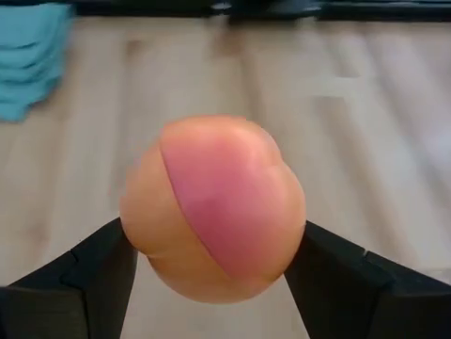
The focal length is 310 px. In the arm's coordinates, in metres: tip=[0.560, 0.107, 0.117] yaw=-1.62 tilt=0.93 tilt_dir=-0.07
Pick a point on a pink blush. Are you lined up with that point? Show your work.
Pink blush: at (212, 207)
Where the gripper would land, going straight down: (212, 224)
Gap right in the image ≈ -0.005 m
Gap up in the image ≈ -0.010 m (as if seen from straight overhead; perspective puts the point's pixel above the landing spot)
Image right, in the arm's axes = (cos(yaw), sin(yaw)) = (cos(-1.62), sin(-1.62)) = (-0.049, -0.999)
Image up, in the arm's axes = (-sin(yaw), cos(yaw)) = (0.999, -0.049)
Move = gap right × image right + gap up × image up = -0.005 × (-0.049, -0.999) + (-0.010) × (0.999, -0.049) = (-0.010, 0.005) m
Goal = tip + move = (0.560, 0.107) + (-0.010, 0.005) = (0.550, 0.112) m
Distance to move = √((-0.010)² + 0.005²) = 0.011 m
Lined up (within 0.02 m)? 0.011 < 0.02, so yes
